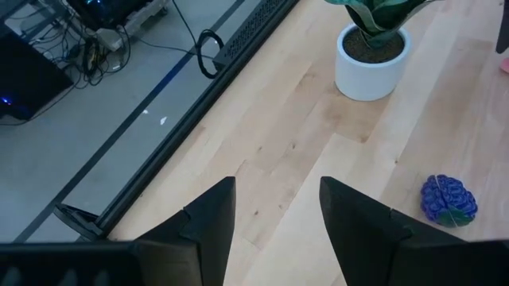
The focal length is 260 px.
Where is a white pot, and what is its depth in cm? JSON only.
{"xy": [367, 80], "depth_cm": 35.4}
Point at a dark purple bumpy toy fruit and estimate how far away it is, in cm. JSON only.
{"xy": [448, 202], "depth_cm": 26.5}
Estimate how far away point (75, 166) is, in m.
1.700
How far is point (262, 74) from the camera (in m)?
0.465
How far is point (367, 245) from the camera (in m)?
0.070
